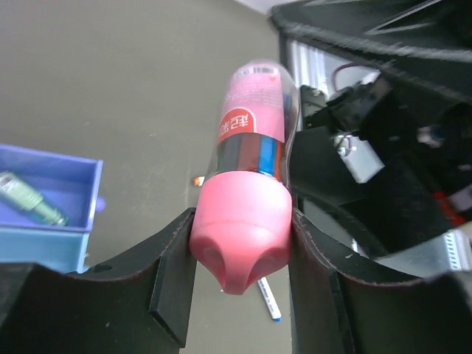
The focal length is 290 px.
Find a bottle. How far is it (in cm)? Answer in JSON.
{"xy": [240, 236], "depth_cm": 10.3}
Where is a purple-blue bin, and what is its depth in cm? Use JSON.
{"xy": [68, 180], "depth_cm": 34.2}
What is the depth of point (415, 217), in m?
0.168
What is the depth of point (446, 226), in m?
0.153
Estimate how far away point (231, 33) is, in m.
0.562
